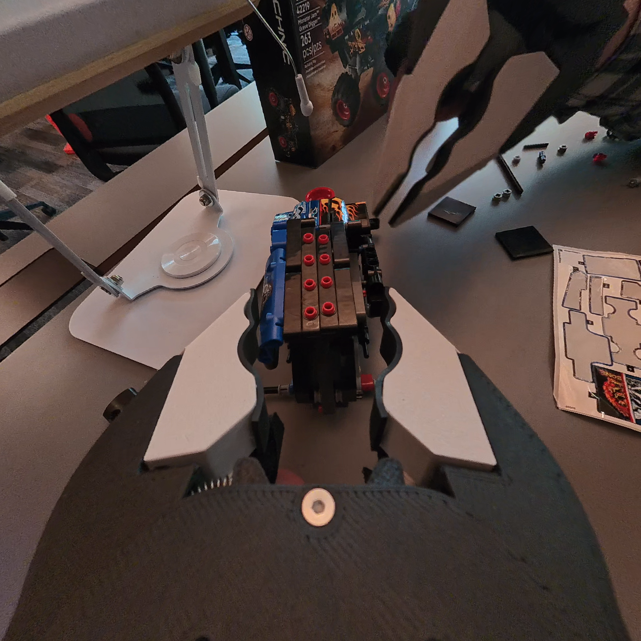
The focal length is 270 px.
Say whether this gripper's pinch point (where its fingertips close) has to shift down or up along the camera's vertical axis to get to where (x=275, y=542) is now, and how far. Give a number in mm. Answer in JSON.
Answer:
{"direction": "down", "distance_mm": 52}

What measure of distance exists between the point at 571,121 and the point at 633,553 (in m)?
0.416

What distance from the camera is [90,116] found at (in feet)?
2.848

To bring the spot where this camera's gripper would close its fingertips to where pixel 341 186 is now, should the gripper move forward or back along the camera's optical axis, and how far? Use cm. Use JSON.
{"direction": "forward", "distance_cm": 16.4}

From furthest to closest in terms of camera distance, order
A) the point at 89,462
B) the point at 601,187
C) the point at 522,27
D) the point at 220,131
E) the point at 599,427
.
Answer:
the point at 220,131
the point at 601,187
the point at 599,427
the point at 522,27
the point at 89,462

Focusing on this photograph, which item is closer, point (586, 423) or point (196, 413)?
point (196, 413)

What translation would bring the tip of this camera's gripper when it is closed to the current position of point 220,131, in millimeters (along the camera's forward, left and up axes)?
(294, 165, 298)

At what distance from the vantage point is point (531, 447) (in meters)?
0.063

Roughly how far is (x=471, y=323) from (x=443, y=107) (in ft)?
0.480

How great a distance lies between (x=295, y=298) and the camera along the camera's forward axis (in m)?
0.125

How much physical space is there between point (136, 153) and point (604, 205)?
1.231 m

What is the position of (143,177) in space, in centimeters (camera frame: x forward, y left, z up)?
(39.8, 26.2, 21.1)

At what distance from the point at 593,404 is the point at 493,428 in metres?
0.151

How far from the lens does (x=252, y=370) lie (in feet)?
0.289

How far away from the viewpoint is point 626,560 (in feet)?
0.412

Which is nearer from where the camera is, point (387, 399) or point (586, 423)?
point (387, 399)

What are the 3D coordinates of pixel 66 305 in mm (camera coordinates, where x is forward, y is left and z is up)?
(279, 263, 15)

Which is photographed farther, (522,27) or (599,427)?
(599,427)

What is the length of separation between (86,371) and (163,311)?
3.00 inches

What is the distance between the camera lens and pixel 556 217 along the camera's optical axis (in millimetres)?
243

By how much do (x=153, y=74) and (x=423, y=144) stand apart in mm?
837

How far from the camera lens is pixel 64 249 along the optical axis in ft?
0.608

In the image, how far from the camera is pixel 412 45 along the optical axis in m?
0.128

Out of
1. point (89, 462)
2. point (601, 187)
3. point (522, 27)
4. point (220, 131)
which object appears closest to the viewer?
point (89, 462)

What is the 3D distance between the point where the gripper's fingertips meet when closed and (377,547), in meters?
0.120

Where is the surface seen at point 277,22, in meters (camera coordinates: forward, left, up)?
(0.242, 0.039, 0.268)

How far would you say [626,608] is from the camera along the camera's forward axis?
11.8 cm
